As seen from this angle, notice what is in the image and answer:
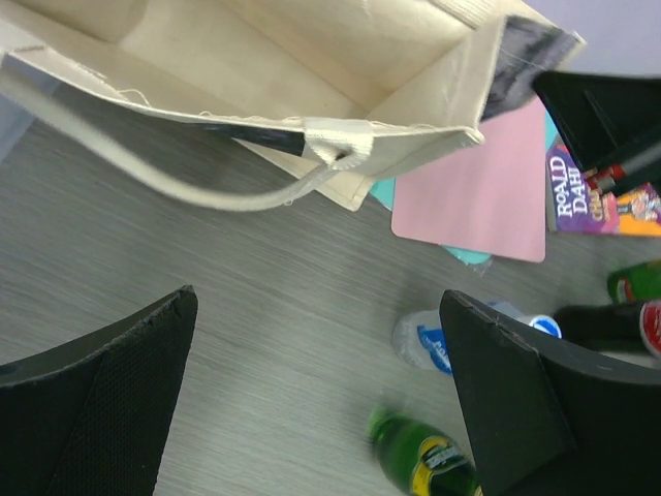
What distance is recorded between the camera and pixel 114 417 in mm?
90

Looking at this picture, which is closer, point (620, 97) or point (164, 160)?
point (620, 97)

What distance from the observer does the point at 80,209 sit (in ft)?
1.38

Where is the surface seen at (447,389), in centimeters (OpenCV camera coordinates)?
(13.7, 16.4, 47.6)

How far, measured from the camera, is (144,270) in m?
0.42

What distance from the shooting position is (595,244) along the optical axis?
22.72 inches

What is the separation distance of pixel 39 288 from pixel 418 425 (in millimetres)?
395

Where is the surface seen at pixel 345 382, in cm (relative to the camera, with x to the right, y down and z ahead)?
(1.6, 14.7, 44.8)

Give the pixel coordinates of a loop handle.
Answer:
(155, 176)

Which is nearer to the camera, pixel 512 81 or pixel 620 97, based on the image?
pixel 620 97

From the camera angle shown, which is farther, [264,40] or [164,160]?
[264,40]

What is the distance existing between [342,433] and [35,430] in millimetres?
411

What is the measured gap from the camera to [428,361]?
0.41 meters

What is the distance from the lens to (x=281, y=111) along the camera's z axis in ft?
1.65

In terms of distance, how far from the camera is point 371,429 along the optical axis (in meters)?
0.44

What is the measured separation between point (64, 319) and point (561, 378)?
44.4 cm

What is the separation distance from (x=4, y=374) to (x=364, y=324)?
0.41 m

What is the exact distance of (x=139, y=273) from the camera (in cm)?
42.1
